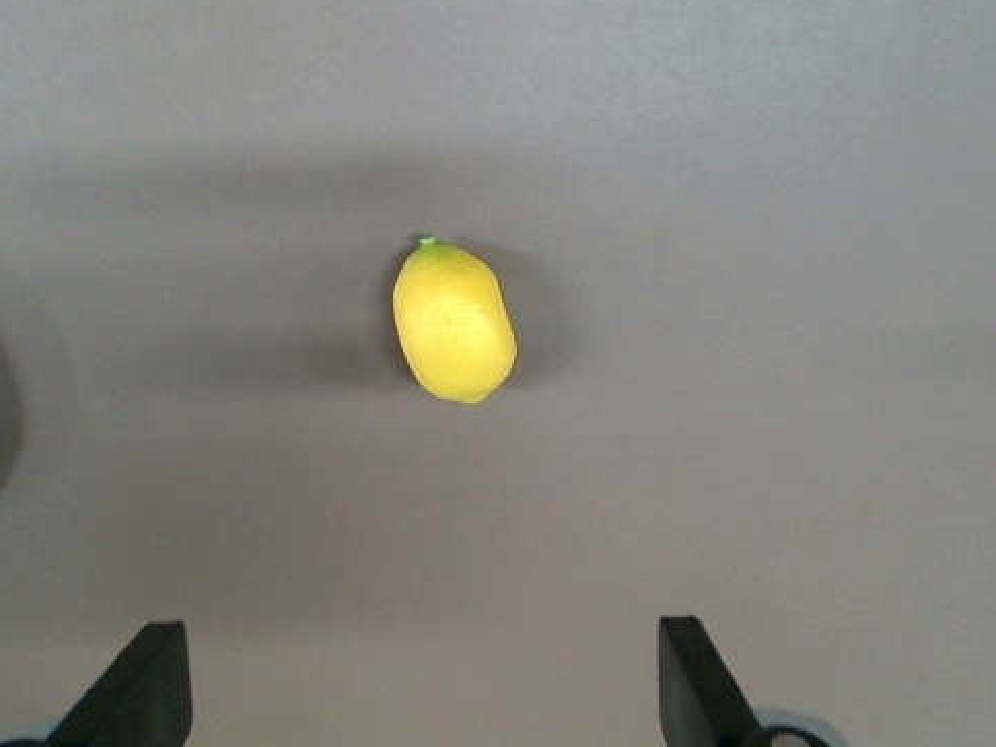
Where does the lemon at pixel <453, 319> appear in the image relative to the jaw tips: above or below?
above

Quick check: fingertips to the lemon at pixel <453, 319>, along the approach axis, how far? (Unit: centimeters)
24.9

